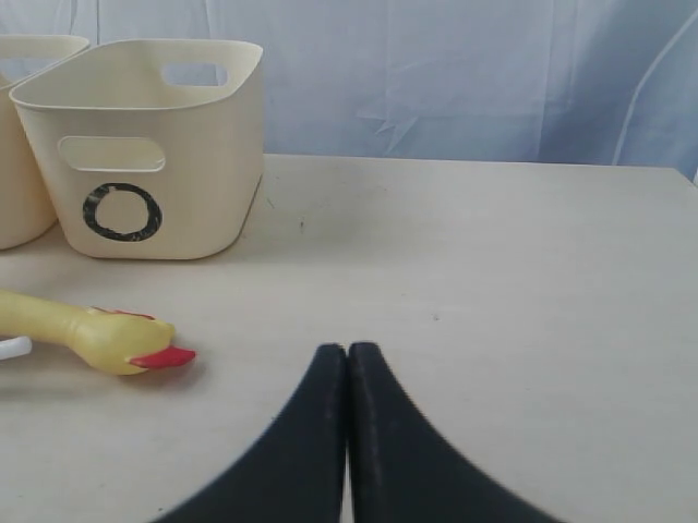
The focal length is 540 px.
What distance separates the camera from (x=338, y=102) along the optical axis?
0.78 metres

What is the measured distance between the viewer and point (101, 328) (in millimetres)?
354

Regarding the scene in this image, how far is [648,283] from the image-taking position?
0.47 meters

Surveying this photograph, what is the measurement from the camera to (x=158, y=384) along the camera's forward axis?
36.4 cm

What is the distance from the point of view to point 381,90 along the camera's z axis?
76.4cm

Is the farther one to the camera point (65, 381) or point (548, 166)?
point (548, 166)

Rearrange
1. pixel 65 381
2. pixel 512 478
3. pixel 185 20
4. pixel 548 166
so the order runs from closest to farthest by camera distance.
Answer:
pixel 512 478, pixel 65 381, pixel 548 166, pixel 185 20

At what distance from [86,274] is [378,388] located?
444 millimetres

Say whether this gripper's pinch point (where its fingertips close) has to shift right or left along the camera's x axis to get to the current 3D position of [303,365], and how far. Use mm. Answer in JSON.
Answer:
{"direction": "left", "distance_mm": 30}

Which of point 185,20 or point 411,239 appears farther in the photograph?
point 185,20

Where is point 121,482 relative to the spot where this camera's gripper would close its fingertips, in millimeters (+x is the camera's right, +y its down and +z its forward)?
(-126, 105, 183)

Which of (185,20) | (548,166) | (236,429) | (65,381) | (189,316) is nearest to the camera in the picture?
(236,429)

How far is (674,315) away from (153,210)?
0.43m

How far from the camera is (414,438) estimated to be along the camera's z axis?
0.255ft

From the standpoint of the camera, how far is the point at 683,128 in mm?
789

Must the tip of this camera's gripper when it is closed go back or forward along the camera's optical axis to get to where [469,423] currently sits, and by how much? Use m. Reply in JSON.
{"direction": "forward", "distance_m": 0.220}

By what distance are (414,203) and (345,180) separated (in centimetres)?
9.5

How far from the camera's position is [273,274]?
1.552 ft

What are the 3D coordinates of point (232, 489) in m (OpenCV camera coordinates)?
(-0.014, 0.031, 0.066)

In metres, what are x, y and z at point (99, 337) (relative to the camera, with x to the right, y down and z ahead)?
(-0.159, 0.064, 0.349)

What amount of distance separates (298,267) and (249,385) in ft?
0.46

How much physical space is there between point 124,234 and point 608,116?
0.68m

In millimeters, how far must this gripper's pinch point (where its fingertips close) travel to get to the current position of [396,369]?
266

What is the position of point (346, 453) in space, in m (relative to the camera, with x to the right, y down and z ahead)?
(0.000, 0.038, 0.096)

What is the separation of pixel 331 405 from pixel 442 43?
2.354ft

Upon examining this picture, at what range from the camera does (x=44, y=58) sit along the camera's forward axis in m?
0.62

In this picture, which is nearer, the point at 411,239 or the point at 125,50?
the point at 411,239
